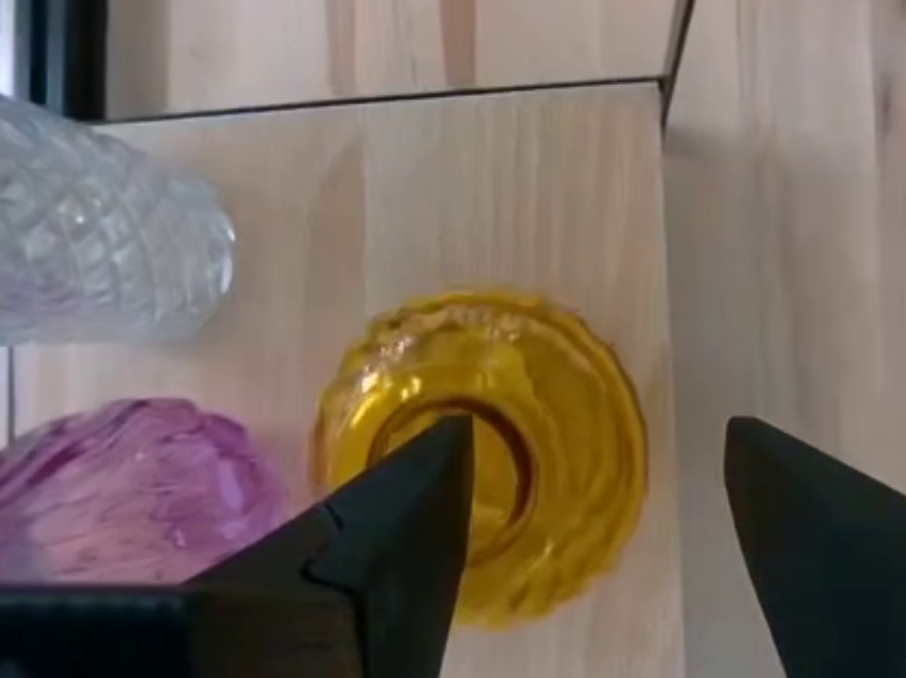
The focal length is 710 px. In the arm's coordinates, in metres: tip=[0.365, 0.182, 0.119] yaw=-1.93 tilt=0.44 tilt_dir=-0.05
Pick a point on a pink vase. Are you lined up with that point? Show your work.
Pink vase: at (107, 497)
Where the gripper would land: (613, 443)
Offset right in the image ~ -0.103 m
Offset up in the image ~ -0.013 m
Image right, in the arm's axes = (cos(yaw), sin(yaw)) = (cos(-1.93), sin(-1.93)) = (-0.352, -0.936)
Image up, in the arm's axes = (-sin(yaw), cos(yaw)) = (0.936, -0.352)
Move = offset right * image right + offset up * image up = -0.103 * (-0.352, -0.936) + (-0.013) * (0.936, -0.352) = (0.024, 0.101) m
Goal = tip + move = (0.365, 0.182) + (0.024, 0.101) = (0.389, 0.283) m
Length of the move = sqrt(0.024**2 + 0.101**2) = 0.104 m
Lined up (within 0.02 m)? 0.104 >= 0.02, so no
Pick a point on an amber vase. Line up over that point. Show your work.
Amber vase: at (564, 471)
Where the gripper would land: (613, 443)
Offset right in the image ~ -0.007 m
Offset up in the image ~ -0.005 m
Image right, in the arm's axes = (cos(yaw), sin(yaw)) = (cos(-1.93), sin(-1.93)) = (-0.352, -0.936)
Image up, in the arm's axes = (-sin(yaw), cos(yaw)) = (0.936, -0.352)
Move = offset right * image right + offset up * image up = -0.007 * (-0.352, -0.936) + (-0.005) * (0.936, -0.352) = (-0.002, 0.008) m
Goal = tip + move = (0.365, 0.182) + (-0.002, 0.008) = (0.363, 0.190) m
Length of the move = sqrt((-0.002)**2 + 0.008**2) = 0.008 m
Lined up already (within 0.02 m)? 0.008 < 0.02, so yes
